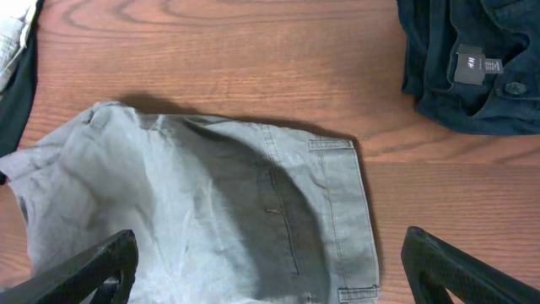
1. How much further along its pointing direction must the tool tip go to reach the level of the grey cloth @ (234, 194)?
About 15.6 cm
2. Can you tell me the distance from the gripper's fingers to the navy garment @ (494, 108)?
About 29.8 cm
3. What lateral offset do the fingertips have to make up to be aligned with the grey cloth @ (234, 194)?
3.3 cm to the left
